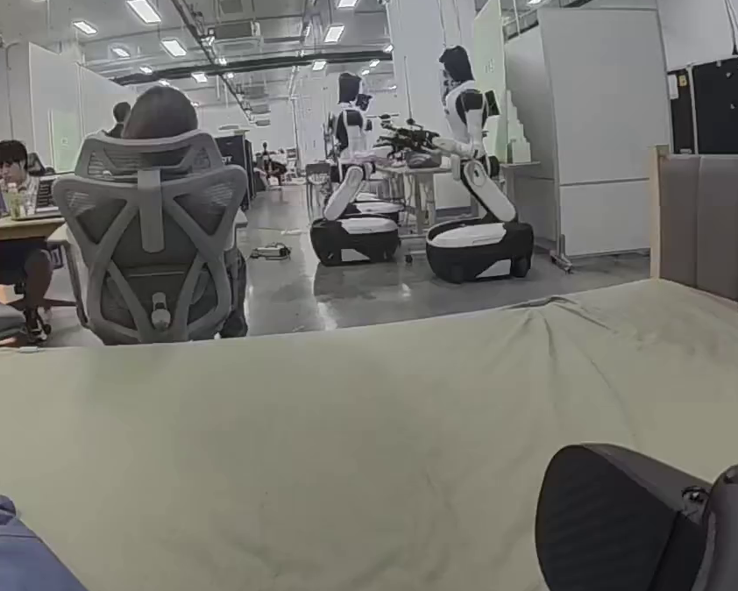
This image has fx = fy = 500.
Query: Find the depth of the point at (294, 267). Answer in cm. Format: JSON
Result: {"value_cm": 403.3}
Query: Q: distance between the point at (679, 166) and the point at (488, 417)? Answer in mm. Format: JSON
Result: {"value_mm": 935}
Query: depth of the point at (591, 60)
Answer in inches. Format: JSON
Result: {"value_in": 117.0}
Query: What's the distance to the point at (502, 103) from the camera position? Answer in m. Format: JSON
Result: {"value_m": 3.529}
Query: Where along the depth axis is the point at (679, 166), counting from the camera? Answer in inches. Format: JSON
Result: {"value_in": 46.7}
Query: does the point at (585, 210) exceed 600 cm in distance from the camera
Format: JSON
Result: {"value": false}
